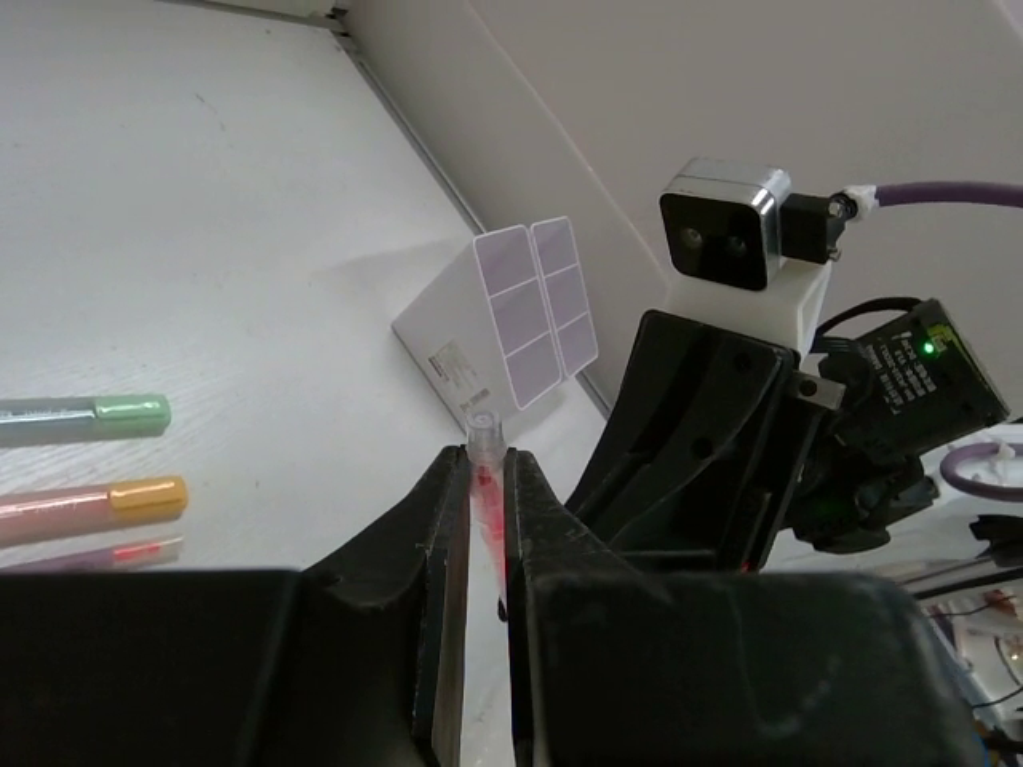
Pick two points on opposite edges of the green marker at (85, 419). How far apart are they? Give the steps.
Actual size ≈ 2.5 cm
Opposite edges: (84, 398), (86, 439)
Size in pixels = √((86 − 84)² + (439 − 398)²) = 41 px
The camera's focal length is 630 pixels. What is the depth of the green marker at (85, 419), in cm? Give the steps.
Distance from the camera = focal length × actual size / size in pixels = 630 × 2.5 / 41 = 38.4 cm
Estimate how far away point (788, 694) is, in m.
0.030
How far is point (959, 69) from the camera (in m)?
0.574
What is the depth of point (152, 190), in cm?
49.1
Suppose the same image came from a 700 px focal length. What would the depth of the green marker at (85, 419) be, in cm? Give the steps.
Distance from the camera = focal length × actual size / size in pixels = 700 × 2.5 / 41 = 42.7 cm
